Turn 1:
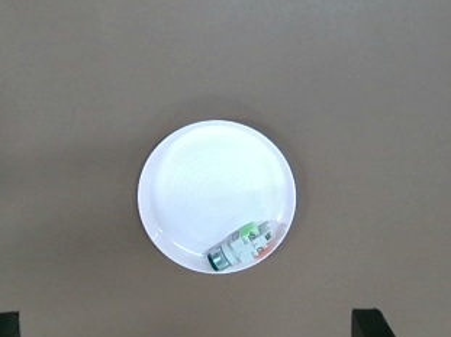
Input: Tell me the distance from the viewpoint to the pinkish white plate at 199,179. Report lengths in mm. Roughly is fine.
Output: 664 mm
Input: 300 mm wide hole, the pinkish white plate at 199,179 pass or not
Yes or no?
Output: yes
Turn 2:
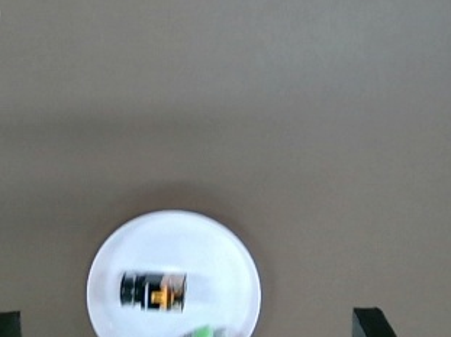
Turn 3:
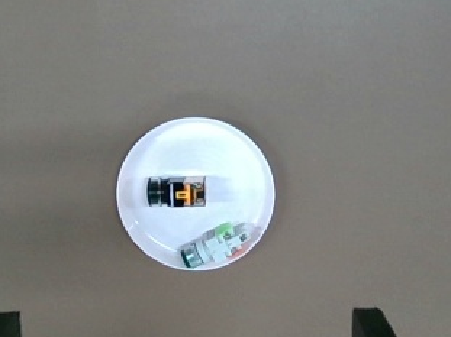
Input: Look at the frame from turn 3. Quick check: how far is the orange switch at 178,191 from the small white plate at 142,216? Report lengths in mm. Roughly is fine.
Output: 60 mm
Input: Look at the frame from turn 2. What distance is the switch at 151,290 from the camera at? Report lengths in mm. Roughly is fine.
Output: 589 mm
